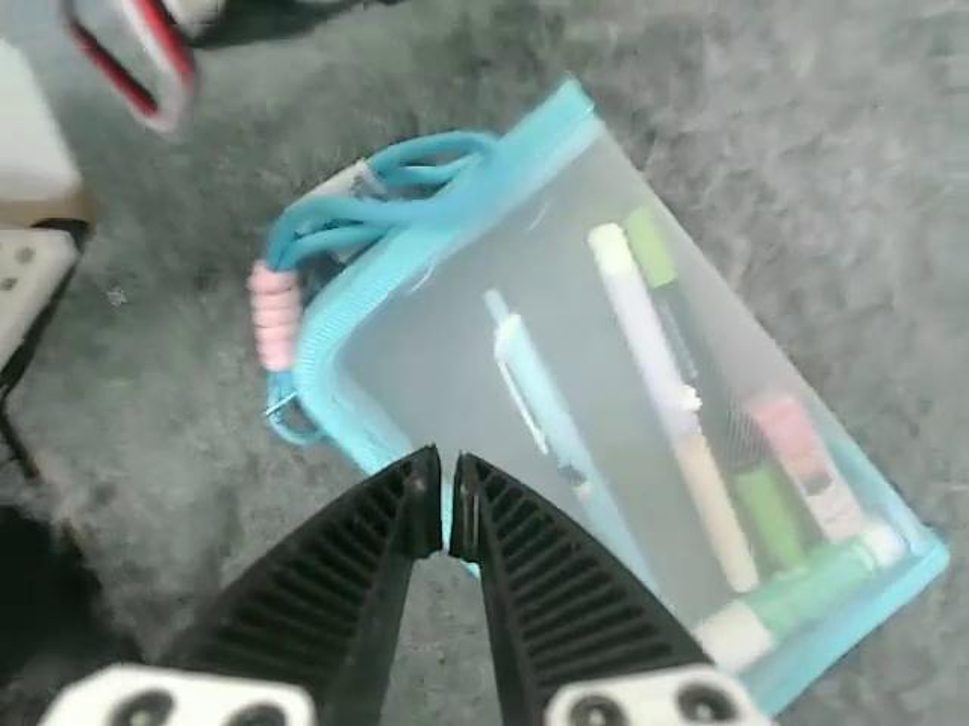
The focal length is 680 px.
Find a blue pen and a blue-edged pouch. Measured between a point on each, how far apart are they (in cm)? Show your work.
Blue pen: at (539, 401), depth ≈ 22.3 cm
Blue-edged pouch: at (526, 316), depth ≈ 22.4 cm
Gap across the image ≈ 2.8 cm
Depth gap = 22.4 - 22.3 = 0.1 cm
Total distance = √(gap across the image² + depth gap²) = √(2.8² + 0.1²) = 2.8 cm
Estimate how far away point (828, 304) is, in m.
0.253
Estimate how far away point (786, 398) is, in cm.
25.3
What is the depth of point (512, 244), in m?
0.229
